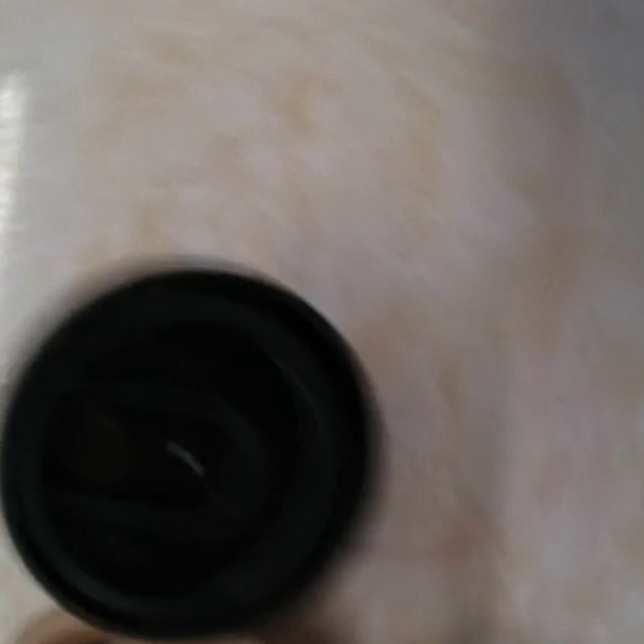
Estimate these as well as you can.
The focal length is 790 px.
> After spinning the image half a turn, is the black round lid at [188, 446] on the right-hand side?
Yes
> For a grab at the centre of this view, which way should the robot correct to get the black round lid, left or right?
Left
